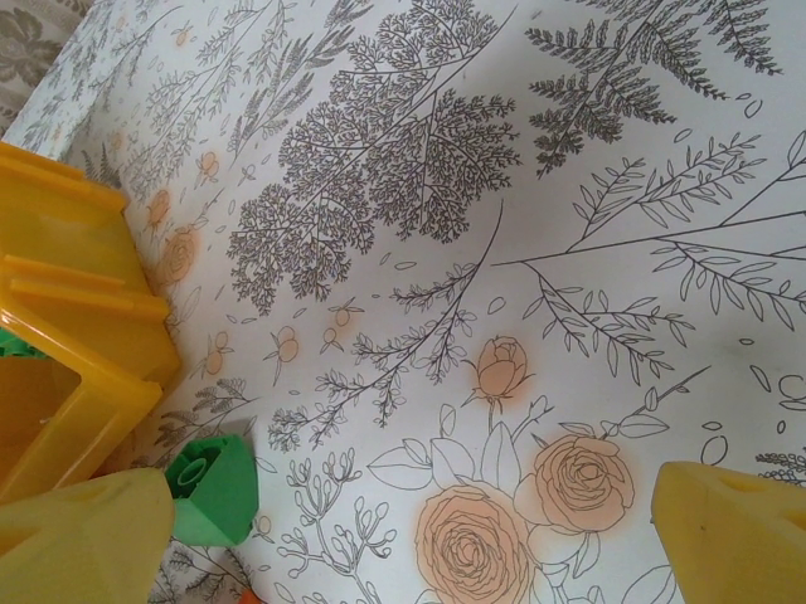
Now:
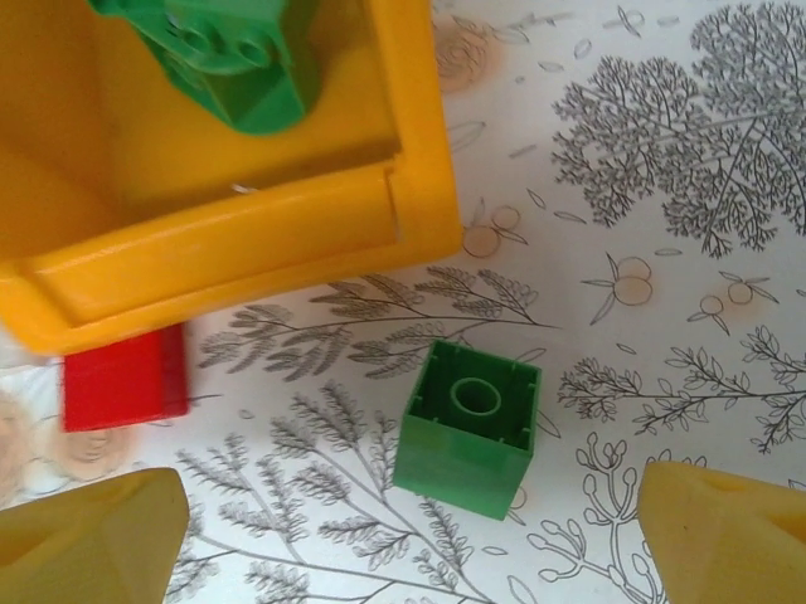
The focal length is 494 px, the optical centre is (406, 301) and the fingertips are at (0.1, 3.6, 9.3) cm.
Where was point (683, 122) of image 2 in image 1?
[287, 219]
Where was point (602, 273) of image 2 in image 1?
[271, 348]
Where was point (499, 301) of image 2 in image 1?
[229, 396]
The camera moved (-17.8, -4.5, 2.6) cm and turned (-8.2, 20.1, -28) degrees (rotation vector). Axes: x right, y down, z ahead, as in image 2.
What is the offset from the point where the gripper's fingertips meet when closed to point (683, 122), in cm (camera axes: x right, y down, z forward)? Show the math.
Same point in image 1: (287, 219)
Lens distortion: small
Corrected for the turn = (287, 219) rotated by (8.2, -20.1, 28) degrees = (161, 25)
Shift in x = 161 - 683 = -522 px
Pixels from centre = 161 - 406 = -245 px
Depth = (focal length * move right - pixels from centre * move ahead) / shift = (494 * (-17.8) - (-245) * 2.6) / (-522) = (-8793.2 - (-637)) / (-522) = -8156.2 / (-522) = 15.6 cm
Right of the camera ~ 8.9 cm
Down from the camera ~ -5.7 cm
Offset = (right, down, depth) - fingertips = (8.9, -5.7, 15.6) - (0.1, 3.6, 9.3) = (8.8, -9.3, 6.3) cm
Between the fingers? no
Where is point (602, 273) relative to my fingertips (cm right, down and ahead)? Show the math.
Same point in image 1: (271, 348)
Lens distortion: small
Corrected for the turn = (271, 348) rotated by (8.2, -20.1, 28) degrees = (71, 152)
Shift in x = 71 - 602 = -531 px
Pixels from centre = 71 - 406 = -335 px
Depth = (focal length * move right - pixels from centre * move ahead) / shift = (494 * (-17.8) - (-335) * 2.6) / (-531) = (-8793.2 - (-871)) / (-531) = -7922.2 / (-531) = 14.9 cm
Right of the camera = (x - centre x) * depth / focal length = (602 - 406) * 14.9 / 494 = 5.9 cm
Down from the camera = (y - centre y) * depth / focal length = (273 - 301) * 14.9 / 494 = -0.8 cm
Offset = (right, down, depth) - fingertips = (5.9, -0.8, 14.9) - (0.1, 3.6, 9.3) = (5.8, -4.4, 5.6) cm
Between the fingers? no
